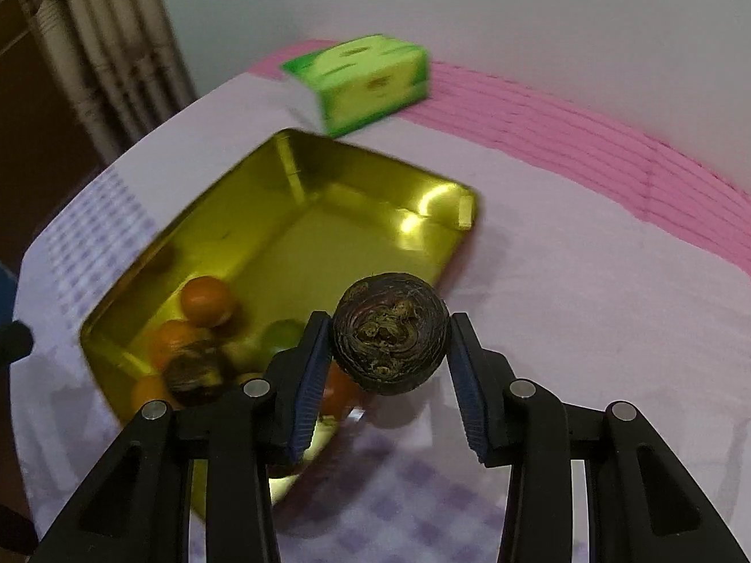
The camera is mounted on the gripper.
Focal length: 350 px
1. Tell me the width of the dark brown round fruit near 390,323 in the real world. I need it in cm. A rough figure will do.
Approximately 4 centimeters.
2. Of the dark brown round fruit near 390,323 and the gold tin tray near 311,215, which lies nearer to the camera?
The dark brown round fruit, it seems.
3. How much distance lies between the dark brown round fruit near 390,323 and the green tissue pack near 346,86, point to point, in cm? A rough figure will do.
Approximately 26 centimeters.
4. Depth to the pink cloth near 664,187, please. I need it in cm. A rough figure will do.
Roughly 27 centimeters from the viewpoint.
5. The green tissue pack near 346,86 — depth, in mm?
307 millimeters from the camera.
